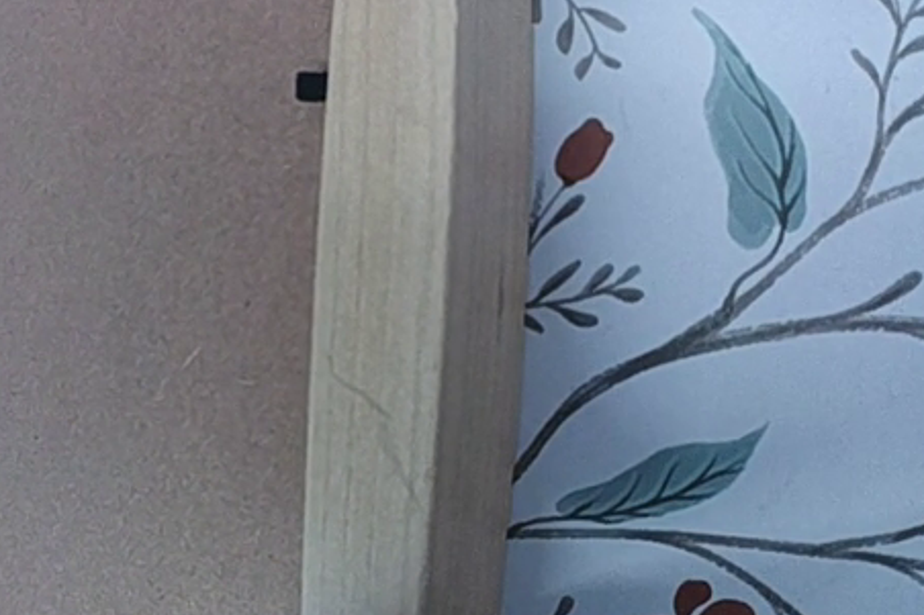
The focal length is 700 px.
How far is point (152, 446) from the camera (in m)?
0.127
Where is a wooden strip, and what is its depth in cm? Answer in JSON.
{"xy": [432, 50], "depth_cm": 7.9}
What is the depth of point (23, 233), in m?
0.150
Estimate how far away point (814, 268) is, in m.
0.074
